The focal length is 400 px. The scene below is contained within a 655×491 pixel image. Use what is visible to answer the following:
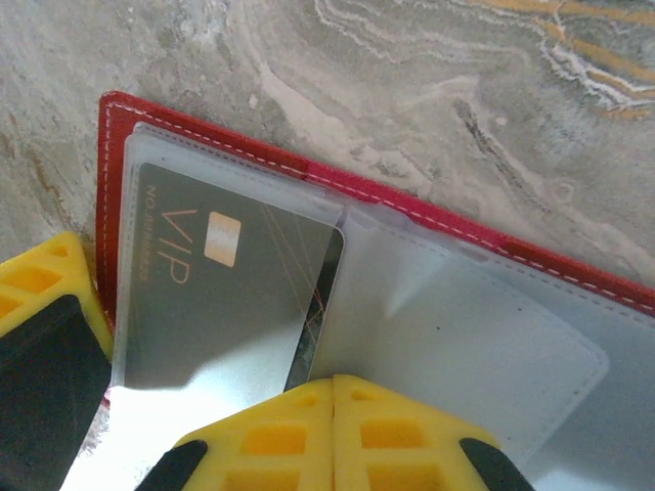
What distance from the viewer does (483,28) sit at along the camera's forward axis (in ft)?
0.233

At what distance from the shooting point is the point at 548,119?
2.78 inches

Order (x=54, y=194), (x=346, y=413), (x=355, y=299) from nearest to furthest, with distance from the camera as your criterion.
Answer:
(x=346, y=413) → (x=355, y=299) → (x=54, y=194)

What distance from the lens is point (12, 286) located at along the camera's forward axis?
0.096 metres

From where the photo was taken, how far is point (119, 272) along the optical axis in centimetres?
11.9

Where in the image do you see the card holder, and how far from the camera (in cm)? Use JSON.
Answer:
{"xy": [409, 205], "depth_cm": 8.3}

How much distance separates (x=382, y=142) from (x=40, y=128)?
107mm

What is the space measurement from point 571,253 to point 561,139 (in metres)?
0.021

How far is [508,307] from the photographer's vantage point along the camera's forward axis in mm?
82

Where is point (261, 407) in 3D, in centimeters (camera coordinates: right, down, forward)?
(-1.3, 3.1, 7.6)

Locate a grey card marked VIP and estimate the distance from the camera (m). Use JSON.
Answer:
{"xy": [215, 297], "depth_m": 0.106}

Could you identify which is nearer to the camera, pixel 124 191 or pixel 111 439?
pixel 124 191

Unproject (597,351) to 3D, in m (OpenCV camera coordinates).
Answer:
(0.053, 0.021, 0.078)

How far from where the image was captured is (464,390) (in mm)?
91

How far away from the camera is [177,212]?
103 mm

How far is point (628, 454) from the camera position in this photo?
8.2 cm

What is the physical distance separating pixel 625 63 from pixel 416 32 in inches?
1.39

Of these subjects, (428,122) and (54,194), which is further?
(54,194)
